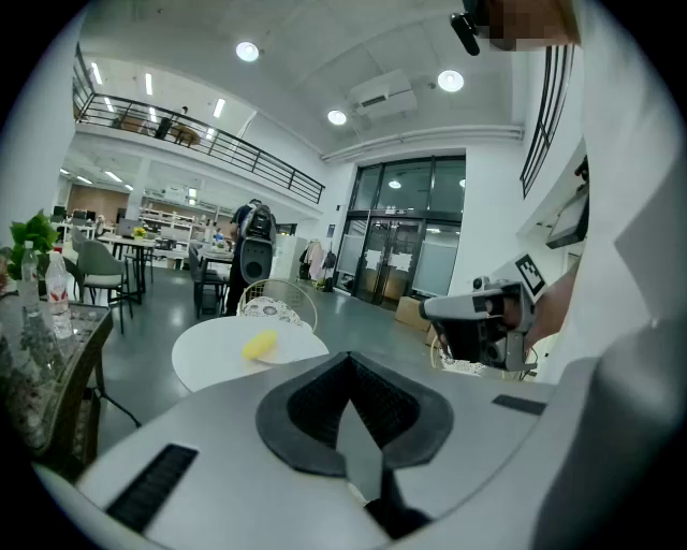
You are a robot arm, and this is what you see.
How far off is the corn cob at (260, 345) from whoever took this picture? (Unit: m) 0.4
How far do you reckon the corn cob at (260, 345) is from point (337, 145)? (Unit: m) 6.7
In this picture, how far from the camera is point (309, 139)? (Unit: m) 4.6
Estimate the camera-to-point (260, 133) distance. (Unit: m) 3.6
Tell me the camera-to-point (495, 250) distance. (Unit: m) 2.6
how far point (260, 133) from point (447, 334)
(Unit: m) 6.1
